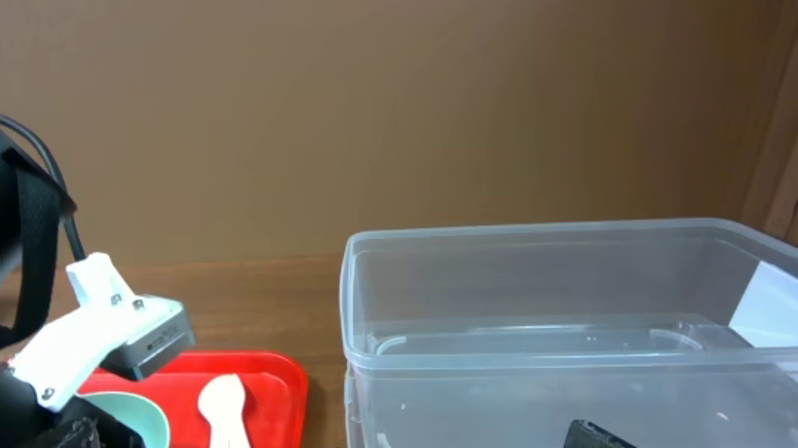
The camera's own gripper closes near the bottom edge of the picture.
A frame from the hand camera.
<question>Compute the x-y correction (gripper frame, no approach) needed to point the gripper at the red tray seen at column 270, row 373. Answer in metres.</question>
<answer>Left by 0.052 meters, down by 0.178 meters</answer>
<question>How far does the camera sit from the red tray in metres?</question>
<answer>0.403 meters</answer>
